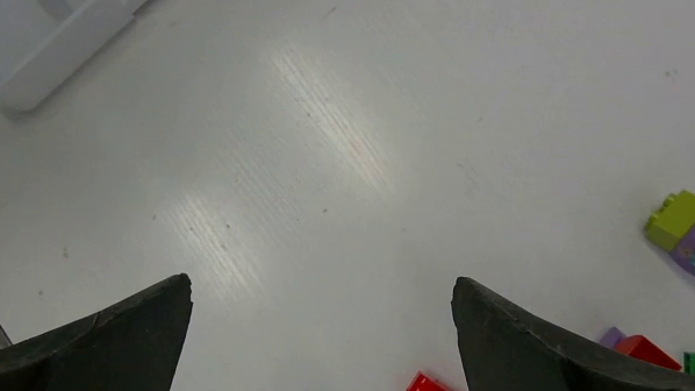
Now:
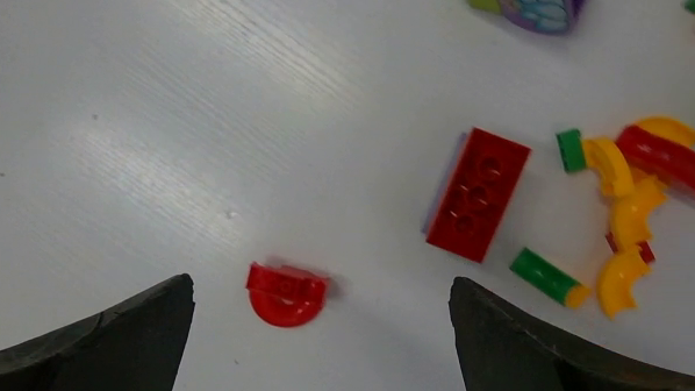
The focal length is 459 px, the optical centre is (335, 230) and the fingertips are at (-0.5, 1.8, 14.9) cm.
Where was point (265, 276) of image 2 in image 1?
[426, 385]
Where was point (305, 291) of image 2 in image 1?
out of view
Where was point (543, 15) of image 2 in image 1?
out of view
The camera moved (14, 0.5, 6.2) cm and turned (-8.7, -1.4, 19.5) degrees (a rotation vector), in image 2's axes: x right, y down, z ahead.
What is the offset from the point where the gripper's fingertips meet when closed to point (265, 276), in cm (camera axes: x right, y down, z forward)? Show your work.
Same point in image 1: (426, 385)
Lens distortion: small
With the camera's turn undone = (426, 385) rotated by (8.7, 1.4, -19.5) degrees = (468, 273)
Parallax in x = 468 − 265 = 203 px
Pixels from centre = 468 − 335 = 133 px
Depth = (focal length × move right − pixels from centre × move ahead) / parallax = (459 × 14 − 133 × 6.2) / 203 = (6426 − 824.6) / 203 = 5601.4 / 203 = 27.6 cm
Right of the camera = (x − centre x) × depth / focal length = (265 − 335) × 27.6 / 459 = -4.2 cm
Down from the camera = (y − centre y) × depth / focal length = (276 − 230) × 27.6 / 459 = 2.8 cm
Offset = (right, down, depth) − fingertips = (-4.2, 2.8, 27.6) − (-0.5, 1.8, 14.9) = (-3.7, 1.0, 12.7) cm
If I closed now, would that point be between the fingertips? no
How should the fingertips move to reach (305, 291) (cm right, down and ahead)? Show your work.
Same point in image 1: out of view, so can't triangulate
Depth ≈ 27.5 cm
Right of the camera = (x − centre x) × depth / focal length = (305 − 335) × 27.5 / 459 = -1.8 cm
Down from the camera = (y − centre y) × depth / focal length = (291 − 230) × 27.5 / 459 = 3.7 cm
Offset = (right, down, depth) − fingertips = (-1.8, 3.7, 27.5) − (-0.5, 1.8, 14.9) = (-1.3, 1.9, 12.6) cm
If I closed now, would that point be between the fingertips? no
